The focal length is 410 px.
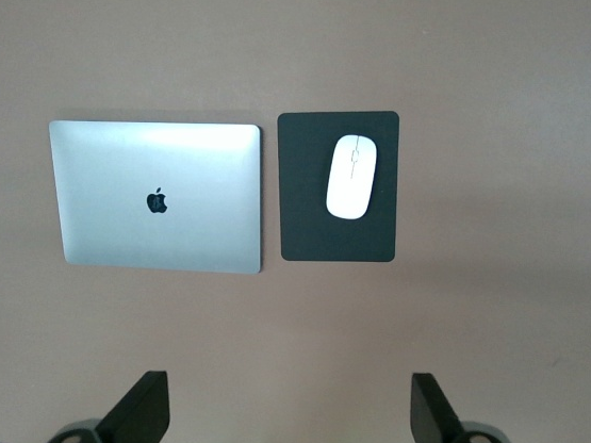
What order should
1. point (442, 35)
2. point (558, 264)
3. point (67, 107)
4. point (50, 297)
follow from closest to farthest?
point (442, 35), point (558, 264), point (67, 107), point (50, 297)

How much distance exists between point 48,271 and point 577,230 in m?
0.784

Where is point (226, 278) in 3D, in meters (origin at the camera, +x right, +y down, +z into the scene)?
(-0.103, 0.086, 0.622)

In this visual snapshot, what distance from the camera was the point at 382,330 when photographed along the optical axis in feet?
2.000

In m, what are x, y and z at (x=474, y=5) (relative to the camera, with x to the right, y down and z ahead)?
(0.223, -0.268, 0.510)

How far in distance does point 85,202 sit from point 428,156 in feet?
1.626

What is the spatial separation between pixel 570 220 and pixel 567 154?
0.297 feet

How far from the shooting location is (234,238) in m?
0.600

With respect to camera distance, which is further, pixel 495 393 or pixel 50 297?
pixel 50 297

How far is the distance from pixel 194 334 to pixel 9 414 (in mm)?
379

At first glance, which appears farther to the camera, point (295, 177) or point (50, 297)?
point (50, 297)

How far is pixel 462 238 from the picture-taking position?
0.568 meters

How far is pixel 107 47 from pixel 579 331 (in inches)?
30.62

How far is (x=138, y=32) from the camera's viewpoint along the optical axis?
56.6 cm

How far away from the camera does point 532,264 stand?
22.17 inches

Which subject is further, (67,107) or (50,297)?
(50,297)

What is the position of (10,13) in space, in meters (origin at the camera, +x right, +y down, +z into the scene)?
(-0.382, -0.279, 0.583)

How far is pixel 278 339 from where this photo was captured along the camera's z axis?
0.632m

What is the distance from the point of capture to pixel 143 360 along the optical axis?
668 millimetres

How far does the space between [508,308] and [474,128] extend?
0.864 feet

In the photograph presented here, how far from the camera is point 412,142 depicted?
55.1cm

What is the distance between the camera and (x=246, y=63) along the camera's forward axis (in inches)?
21.94

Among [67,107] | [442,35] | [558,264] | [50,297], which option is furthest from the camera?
[50,297]
